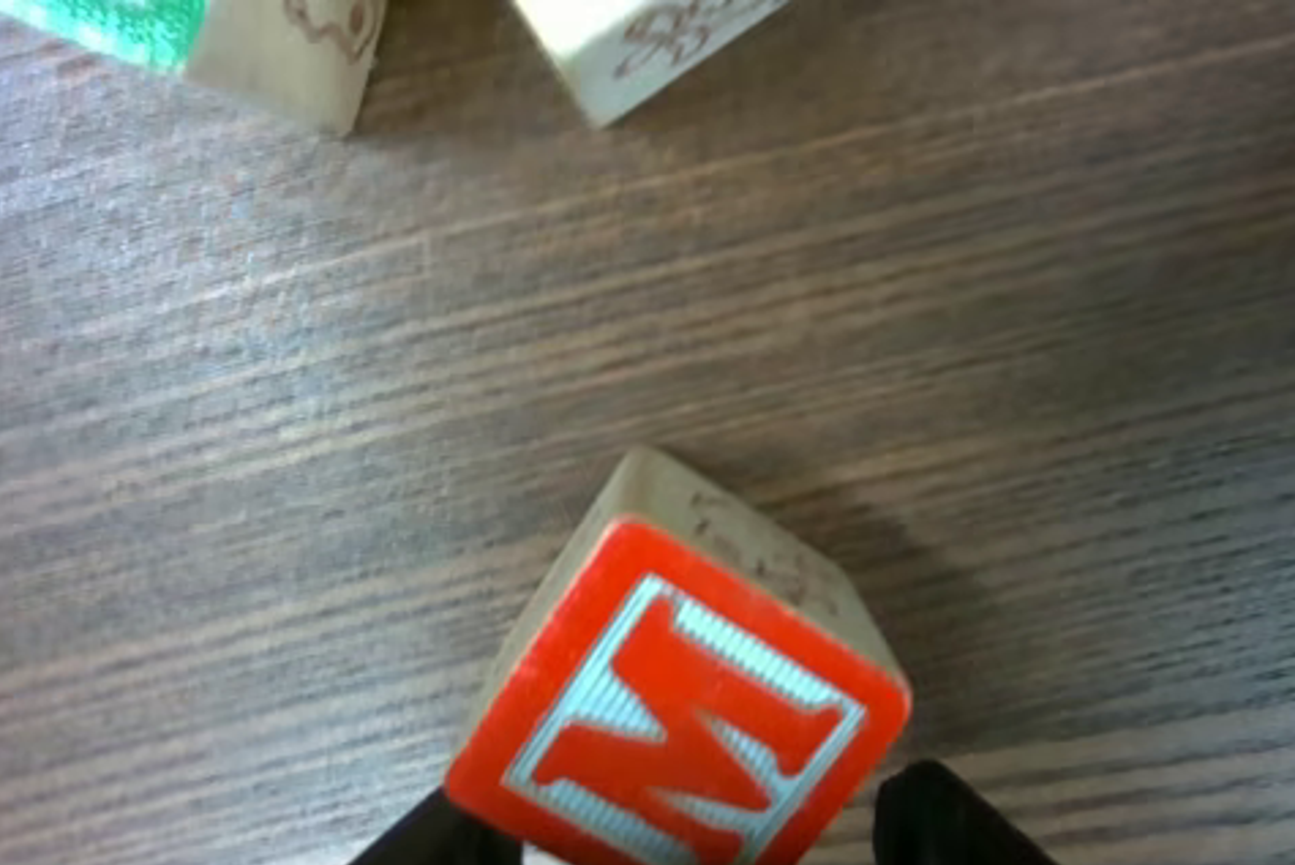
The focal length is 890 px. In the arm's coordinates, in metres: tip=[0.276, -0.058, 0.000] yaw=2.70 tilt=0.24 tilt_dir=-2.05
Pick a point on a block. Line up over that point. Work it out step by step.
Block: at (696, 697)
Where the gripper would land: (705, 806)
Offset right in the image ≈ -0.001 m
Offset up in the image ≈ 0.022 m
Image right, in the arm's axes = (cos(yaw), sin(yaw)) = (cos(2.70), sin(2.70)) = (-0.904, 0.427)
Image up, in the arm's axes = (-sin(yaw), cos(yaw)) = (-0.427, -0.904)
Move = offset right * image right + offset up * image up = -0.001 * (-0.904, 0.427) + 0.022 * (-0.427, -0.904) = (-0.008, -0.020) m
New position = tip + move = (0.276, -0.058) + (-0.008, -0.020) = (0.268, -0.078) m
Length of the move = sqrt((-0.008)^2 + (-0.020)^2) = 0.022 m
Lined up before the move (within 0.02 m)? 0.022 >= 0.02, so no
